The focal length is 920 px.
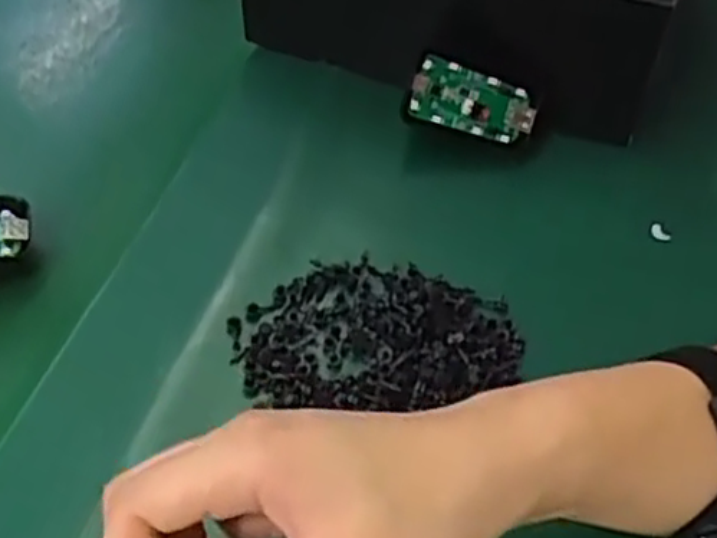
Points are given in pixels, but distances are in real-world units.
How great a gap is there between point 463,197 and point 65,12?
284 mm

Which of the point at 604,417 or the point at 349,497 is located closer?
the point at 349,497

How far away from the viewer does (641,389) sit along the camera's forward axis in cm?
30.2

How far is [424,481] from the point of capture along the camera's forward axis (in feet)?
0.839

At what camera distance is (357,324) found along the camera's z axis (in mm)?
405

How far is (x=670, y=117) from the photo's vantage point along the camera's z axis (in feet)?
1.663

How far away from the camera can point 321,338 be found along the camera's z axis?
1.321ft

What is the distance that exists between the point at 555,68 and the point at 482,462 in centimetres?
28.5

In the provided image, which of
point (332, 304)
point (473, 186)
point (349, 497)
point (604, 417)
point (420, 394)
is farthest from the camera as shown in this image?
point (473, 186)

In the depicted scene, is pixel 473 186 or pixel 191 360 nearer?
pixel 191 360

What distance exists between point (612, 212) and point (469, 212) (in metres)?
0.077

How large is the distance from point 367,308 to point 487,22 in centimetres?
16.6

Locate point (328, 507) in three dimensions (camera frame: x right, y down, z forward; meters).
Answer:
(-0.008, 0.064, 0.247)

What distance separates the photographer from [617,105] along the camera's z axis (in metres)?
0.500

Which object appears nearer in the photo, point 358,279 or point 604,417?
point 604,417

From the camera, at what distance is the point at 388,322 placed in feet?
1.318

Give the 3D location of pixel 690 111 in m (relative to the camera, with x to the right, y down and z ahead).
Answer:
(0.184, -0.087, 0.510)

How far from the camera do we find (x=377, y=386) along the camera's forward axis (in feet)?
1.250

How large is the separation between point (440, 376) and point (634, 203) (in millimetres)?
176

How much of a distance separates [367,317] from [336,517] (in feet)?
0.549

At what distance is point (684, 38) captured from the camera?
0.530 meters

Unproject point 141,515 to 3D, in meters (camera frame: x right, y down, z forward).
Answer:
(-0.060, 0.068, 0.253)

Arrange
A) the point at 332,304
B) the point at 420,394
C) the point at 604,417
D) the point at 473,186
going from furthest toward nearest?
the point at 473,186
the point at 332,304
the point at 420,394
the point at 604,417
